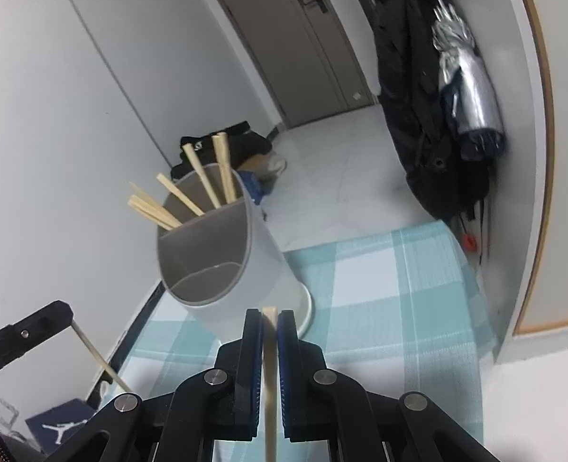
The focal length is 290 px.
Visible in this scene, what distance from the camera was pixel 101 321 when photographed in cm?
95.7

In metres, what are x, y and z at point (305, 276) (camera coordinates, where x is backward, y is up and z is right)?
(-0.364, -0.057, 0.027)

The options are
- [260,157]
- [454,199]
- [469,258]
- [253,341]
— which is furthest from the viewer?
[260,157]

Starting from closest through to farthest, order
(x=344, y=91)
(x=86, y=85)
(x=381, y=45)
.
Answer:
(x=381, y=45), (x=86, y=85), (x=344, y=91)

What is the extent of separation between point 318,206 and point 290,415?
1290 mm

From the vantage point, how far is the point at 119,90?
1.16m

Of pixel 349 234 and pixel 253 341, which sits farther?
pixel 349 234

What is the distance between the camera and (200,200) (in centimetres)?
29.3

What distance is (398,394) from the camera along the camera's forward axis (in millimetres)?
195

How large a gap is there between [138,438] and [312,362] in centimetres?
5.7

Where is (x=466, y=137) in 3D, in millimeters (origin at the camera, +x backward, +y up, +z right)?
(-338, 132, 257)

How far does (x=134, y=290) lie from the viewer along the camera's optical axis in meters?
1.13

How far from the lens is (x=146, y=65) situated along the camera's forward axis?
4.359ft

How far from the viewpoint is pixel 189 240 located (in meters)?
0.28

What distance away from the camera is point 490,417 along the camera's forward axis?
0.39m

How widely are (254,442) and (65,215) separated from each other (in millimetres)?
1086

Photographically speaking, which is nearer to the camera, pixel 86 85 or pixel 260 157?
pixel 86 85

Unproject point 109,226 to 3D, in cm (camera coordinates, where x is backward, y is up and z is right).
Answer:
(-106.7, 2.7, -72.5)

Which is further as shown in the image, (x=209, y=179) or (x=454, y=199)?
(x=454, y=199)

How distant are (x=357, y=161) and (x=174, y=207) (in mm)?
1383

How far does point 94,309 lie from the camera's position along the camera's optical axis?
0.94 m

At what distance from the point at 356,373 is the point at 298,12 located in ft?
8.30

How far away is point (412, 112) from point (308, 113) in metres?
2.28
